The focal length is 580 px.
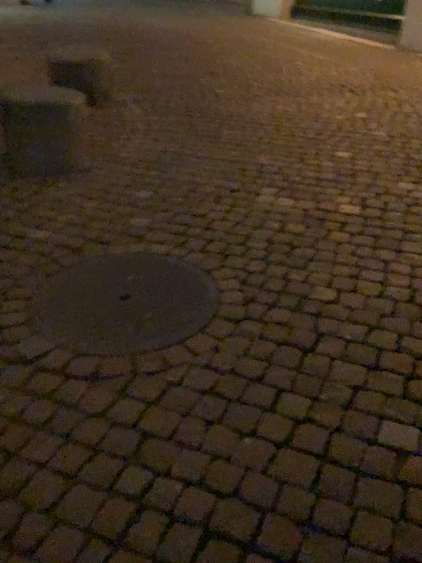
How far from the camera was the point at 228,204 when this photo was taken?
3.10 m

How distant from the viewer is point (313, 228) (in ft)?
9.33

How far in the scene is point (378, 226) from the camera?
287cm

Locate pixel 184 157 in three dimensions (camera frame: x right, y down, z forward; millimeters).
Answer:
(-167, -794, 3739)

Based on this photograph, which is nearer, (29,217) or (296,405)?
(296,405)

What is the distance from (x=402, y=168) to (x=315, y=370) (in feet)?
7.06

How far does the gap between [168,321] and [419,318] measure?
36.1 inches

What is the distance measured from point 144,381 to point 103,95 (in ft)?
12.0

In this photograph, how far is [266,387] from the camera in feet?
5.99

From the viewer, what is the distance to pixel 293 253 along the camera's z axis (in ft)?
8.58

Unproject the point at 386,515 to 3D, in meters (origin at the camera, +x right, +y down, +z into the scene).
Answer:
(0.42, 0.56, 1.42)

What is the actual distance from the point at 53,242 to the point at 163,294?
2.30 feet

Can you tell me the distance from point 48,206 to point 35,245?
1.44ft

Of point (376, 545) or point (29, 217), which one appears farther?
point (29, 217)

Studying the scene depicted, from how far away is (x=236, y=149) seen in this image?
389 cm

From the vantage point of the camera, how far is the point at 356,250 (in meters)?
2.64

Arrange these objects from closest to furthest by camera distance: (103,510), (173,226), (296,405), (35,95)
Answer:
1. (103,510)
2. (296,405)
3. (173,226)
4. (35,95)

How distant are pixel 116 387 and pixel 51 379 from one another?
22 centimetres

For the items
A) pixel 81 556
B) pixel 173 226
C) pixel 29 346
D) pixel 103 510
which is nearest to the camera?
pixel 81 556

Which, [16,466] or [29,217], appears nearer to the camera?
[16,466]

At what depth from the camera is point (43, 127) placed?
133 inches

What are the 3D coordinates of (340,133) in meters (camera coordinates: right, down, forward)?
(0.93, -1.07, 4.23)

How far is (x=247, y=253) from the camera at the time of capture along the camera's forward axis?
261 centimetres
